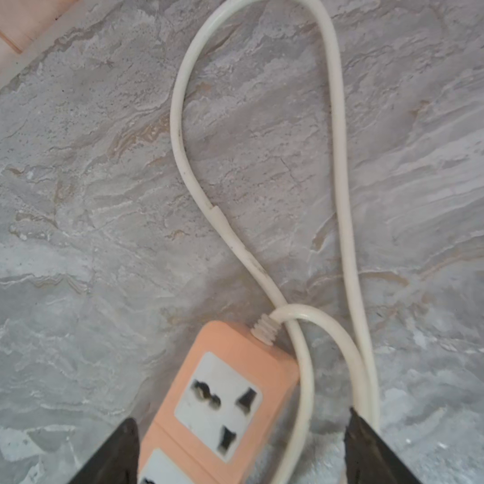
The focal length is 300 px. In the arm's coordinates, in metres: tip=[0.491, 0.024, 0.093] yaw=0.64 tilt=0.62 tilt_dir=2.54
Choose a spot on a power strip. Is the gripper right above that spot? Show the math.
Power strip: at (228, 343)
Spot straight below the gripper: (267, 395)
Error right in the image ~ -0.019 m
Error up in the image ~ 0.021 m
Image right, in the arm's axes = (cos(yaw), sin(yaw)) = (cos(0.64), sin(0.64)) = (0.802, 0.597)
Image up, in the arm's axes = (-sin(yaw), cos(yaw)) = (-0.597, 0.802)
Move = error right * image right + error up * image up = -0.019 * (0.802, 0.597) + 0.021 * (-0.597, 0.802) = (-0.028, 0.005) m
New position = tip + move = (0.491, 0.024) + (-0.028, 0.005) = (0.463, 0.029) m
Distance to move = sqrt((-0.028)**2 + 0.005**2) = 0.028 m
Lined up (within 0.02 m)? 0.028 >= 0.02, so no
